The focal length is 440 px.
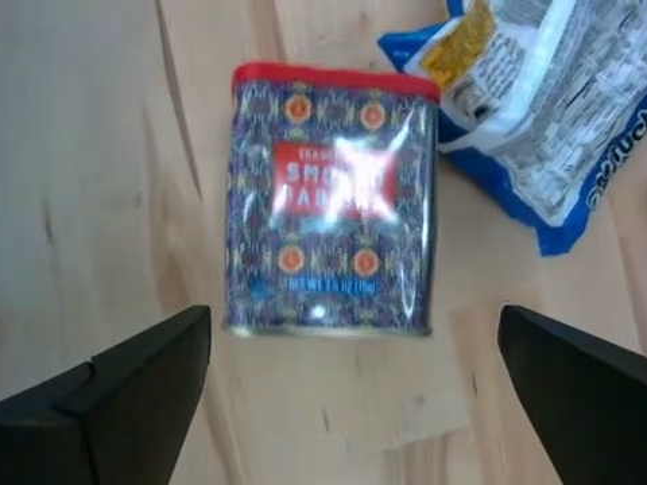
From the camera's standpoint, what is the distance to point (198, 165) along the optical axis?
6.57 inches

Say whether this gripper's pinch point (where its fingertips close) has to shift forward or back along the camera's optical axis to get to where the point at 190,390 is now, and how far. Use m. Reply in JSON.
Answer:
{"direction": "back", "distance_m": 0.017}

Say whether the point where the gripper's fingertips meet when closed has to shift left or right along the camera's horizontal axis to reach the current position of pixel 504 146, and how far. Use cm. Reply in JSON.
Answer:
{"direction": "right", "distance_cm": 5.4}

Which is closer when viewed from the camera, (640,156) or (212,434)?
(212,434)

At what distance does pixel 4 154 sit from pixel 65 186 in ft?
0.078

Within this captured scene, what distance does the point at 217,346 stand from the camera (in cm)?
16.5

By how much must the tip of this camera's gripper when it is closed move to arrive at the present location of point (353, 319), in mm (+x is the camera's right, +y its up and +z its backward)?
(0, -3, -19)

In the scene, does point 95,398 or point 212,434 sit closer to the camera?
point 95,398

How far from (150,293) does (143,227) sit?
0.98 inches

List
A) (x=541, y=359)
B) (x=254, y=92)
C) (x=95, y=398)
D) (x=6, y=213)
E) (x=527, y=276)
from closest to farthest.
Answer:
(x=95, y=398) < (x=541, y=359) < (x=254, y=92) < (x=6, y=213) < (x=527, y=276)

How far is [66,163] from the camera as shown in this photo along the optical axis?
6.26 inches

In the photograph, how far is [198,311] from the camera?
10.1cm

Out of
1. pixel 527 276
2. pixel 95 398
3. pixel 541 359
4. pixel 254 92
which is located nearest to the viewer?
pixel 95 398

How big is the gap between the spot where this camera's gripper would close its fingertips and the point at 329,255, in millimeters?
26

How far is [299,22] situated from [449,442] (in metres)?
0.182

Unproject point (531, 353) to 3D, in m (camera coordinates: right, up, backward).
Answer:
(0.045, -0.024, -0.093)

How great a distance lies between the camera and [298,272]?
12.7 centimetres

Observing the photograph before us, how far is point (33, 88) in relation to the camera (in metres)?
0.158

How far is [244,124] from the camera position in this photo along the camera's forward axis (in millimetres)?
127

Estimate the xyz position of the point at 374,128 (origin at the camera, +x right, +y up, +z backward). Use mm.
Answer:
(15, 34, -132)

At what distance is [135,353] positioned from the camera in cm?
7.7

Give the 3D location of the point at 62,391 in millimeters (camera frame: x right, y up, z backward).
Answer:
(-38, -22, -63)

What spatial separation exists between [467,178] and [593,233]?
0.065 metres

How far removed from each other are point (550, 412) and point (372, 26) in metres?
0.157

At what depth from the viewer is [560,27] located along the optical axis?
153 millimetres

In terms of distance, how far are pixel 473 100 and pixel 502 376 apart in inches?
4.47

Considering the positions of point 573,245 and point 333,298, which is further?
point 573,245
